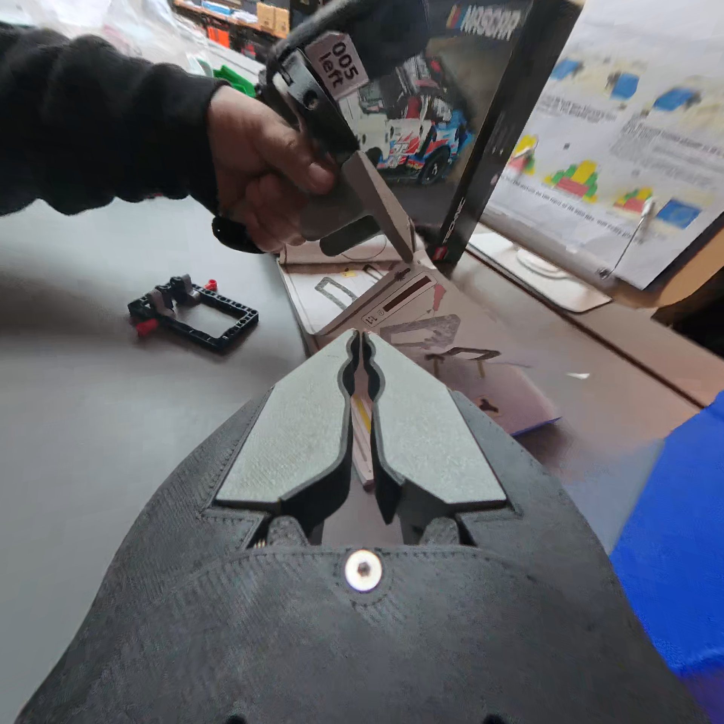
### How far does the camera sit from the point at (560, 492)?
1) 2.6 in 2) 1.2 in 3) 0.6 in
1

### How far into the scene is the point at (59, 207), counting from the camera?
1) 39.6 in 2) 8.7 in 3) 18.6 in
2

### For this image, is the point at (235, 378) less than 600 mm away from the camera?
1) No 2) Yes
2

